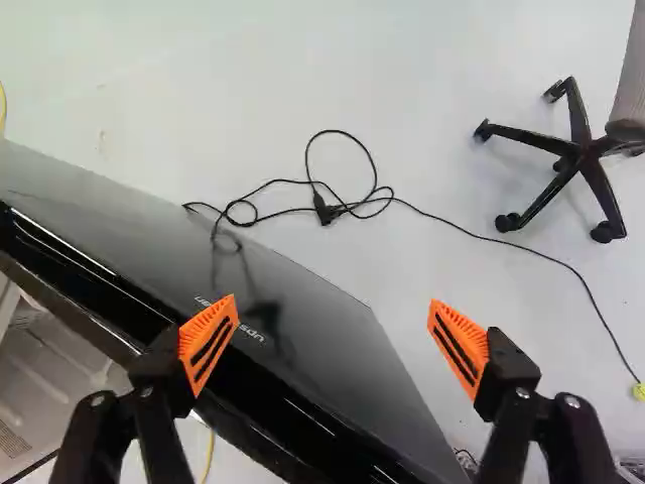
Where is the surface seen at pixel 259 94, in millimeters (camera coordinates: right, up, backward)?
(-305, 669, -1007)

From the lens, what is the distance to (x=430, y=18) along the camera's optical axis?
0.981 meters

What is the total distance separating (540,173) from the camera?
93.1cm

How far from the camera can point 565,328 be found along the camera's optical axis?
2.928 ft

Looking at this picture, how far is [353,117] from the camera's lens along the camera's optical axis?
98.2 centimetres

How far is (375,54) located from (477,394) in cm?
125.1

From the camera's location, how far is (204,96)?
40.12 inches

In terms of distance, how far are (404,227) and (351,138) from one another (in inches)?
16.59

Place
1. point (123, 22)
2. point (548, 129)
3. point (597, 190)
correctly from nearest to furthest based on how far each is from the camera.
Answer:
point (597, 190) < point (548, 129) < point (123, 22)

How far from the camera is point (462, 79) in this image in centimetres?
96.3

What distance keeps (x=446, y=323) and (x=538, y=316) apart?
1.051 meters

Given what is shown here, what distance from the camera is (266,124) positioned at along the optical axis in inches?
39.35

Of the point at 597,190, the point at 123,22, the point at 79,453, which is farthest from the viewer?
the point at 123,22

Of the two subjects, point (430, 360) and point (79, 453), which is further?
point (430, 360)

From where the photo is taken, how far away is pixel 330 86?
3.256 ft

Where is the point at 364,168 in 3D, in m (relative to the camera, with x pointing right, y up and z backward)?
(0.131, 0.339, -0.971)

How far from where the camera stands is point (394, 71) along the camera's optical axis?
980 mm

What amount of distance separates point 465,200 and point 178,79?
131.5 cm

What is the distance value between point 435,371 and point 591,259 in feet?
2.431

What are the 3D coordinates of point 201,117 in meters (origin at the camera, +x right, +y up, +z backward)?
(-0.558, 0.578, -1.016)

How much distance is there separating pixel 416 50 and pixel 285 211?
0.856 metres

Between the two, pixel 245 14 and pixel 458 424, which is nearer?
pixel 458 424

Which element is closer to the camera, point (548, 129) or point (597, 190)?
point (597, 190)
